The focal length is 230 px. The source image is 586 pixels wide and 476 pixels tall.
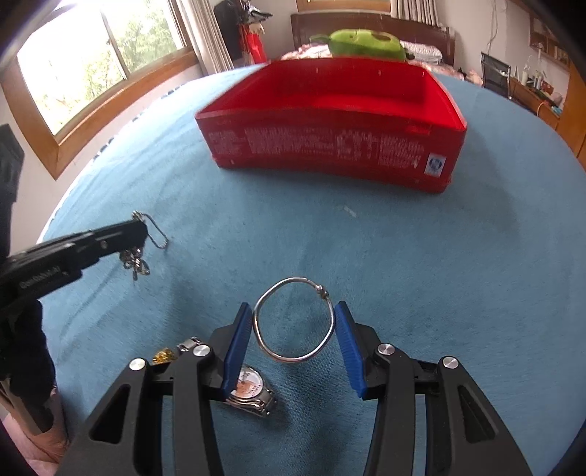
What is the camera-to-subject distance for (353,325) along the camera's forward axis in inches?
3.78

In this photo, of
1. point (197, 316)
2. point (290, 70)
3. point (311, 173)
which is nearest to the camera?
point (197, 316)

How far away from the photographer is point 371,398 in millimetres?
64

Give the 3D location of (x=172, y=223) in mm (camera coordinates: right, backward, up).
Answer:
(-119, -198, 26)

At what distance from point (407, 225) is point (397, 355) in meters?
0.12

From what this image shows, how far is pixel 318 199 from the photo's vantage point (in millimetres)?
183

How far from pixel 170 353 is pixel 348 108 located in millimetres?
219

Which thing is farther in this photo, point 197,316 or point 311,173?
point 311,173

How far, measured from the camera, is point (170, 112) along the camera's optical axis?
1.372ft

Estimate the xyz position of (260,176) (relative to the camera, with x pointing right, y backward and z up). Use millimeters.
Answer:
(-32, -210, 71)

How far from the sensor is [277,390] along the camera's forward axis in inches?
4.57

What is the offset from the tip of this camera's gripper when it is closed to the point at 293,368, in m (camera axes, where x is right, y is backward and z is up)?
(-0.001, 0.008, -0.035)

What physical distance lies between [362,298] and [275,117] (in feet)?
0.50

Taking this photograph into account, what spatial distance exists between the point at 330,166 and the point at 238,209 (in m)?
0.09

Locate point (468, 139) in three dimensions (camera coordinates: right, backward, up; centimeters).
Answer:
(23.4, -20.4, 14.7)

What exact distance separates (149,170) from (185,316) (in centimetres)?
24.7

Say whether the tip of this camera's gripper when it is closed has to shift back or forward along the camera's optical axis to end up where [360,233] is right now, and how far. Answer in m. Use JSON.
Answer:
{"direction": "forward", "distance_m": 0.031}

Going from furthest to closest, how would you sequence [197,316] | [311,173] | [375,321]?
1. [311,173]
2. [197,316]
3. [375,321]

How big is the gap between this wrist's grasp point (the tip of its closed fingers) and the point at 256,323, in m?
0.02

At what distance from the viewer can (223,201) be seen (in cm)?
20.1

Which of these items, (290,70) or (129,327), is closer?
(129,327)

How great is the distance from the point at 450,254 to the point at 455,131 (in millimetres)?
92

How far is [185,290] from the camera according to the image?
15.9 cm

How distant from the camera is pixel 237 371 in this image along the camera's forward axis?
0.08m

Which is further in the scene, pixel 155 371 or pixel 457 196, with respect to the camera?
pixel 457 196

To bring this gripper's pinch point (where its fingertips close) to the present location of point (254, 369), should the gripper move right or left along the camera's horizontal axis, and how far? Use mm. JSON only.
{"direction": "left", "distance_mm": 24}

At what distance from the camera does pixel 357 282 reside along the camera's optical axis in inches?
5.59
